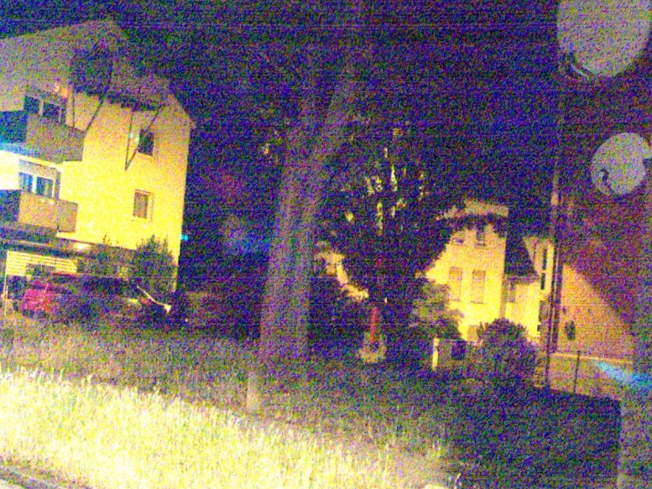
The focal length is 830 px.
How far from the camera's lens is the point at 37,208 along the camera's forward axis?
1190 inches

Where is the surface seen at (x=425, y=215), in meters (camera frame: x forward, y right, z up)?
(21.80, 2.60, 0.71)

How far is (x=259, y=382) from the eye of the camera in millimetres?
9899

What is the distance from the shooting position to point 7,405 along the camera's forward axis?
24.3 feet

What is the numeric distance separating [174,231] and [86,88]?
7.75 m

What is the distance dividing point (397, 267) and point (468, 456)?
1346cm

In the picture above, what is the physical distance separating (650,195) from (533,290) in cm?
3718

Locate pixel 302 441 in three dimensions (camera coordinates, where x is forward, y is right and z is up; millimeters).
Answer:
(8154, -230, -1898)

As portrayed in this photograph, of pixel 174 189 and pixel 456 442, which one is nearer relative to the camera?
pixel 456 442

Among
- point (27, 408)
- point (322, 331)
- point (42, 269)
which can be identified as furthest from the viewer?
point (42, 269)

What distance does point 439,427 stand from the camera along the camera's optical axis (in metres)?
9.81

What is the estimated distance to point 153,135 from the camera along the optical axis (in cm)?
3738

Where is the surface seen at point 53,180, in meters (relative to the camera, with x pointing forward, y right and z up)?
(32.80, -10.64, 2.35)

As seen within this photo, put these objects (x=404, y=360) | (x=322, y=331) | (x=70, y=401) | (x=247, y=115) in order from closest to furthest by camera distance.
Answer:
1. (x=70, y=401)
2. (x=404, y=360)
3. (x=322, y=331)
4. (x=247, y=115)

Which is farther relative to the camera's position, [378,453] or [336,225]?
[336,225]

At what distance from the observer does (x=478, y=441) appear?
929cm

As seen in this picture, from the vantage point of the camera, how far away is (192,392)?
10382mm

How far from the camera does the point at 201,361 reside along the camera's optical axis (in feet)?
41.3

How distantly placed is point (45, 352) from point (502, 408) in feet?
23.0

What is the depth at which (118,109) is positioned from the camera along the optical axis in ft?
116

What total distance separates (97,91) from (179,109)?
19.7 feet

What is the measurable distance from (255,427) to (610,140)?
4636mm

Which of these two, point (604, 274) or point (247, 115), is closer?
point (604, 274)
